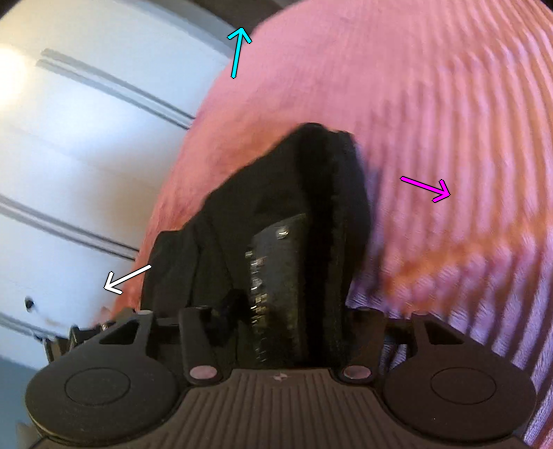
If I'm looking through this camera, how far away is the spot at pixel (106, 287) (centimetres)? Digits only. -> 129.3
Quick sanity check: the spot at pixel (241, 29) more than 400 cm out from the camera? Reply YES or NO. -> NO.
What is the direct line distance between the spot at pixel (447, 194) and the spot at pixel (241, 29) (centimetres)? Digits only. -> 296.6
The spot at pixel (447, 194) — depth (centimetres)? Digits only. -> 12.3
